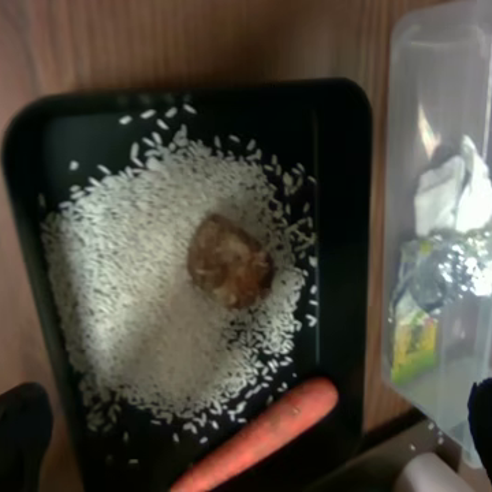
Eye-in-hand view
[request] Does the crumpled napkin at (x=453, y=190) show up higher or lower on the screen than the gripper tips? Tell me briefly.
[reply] In the shot, the crumpled napkin at (x=453, y=190) appears higher than the gripper tips.
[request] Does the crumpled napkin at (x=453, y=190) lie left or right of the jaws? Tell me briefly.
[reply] My answer: right.
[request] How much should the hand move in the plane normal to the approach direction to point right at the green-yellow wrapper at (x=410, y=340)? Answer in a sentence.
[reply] Shift 12.3 centimetres to the right and 15.8 centimetres down.
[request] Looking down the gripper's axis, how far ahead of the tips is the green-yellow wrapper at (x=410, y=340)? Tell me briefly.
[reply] Looks like 22.5 centimetres.
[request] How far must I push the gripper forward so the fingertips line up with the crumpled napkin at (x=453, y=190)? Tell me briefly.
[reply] 25.3 centimetres in the pointing direction.
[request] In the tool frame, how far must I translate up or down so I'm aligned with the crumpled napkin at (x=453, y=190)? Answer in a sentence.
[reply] In the gripper frame, the vertical correction needed to align with the crumpled napkin at (x=453, y=190) is 3.8 centimetres down.
